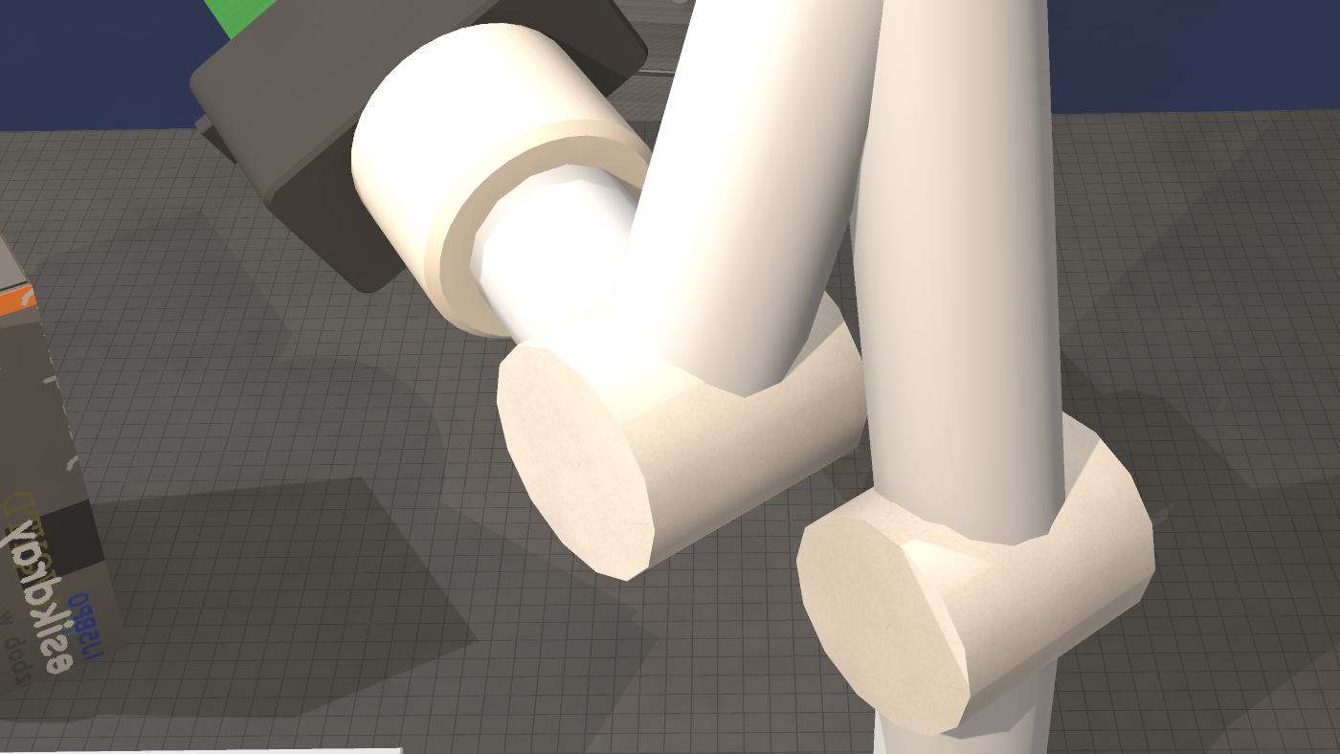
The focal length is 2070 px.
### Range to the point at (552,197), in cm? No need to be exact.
52

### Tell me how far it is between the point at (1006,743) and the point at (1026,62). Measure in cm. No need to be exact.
19

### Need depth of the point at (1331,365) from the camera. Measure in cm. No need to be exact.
84

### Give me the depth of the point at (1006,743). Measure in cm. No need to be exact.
53

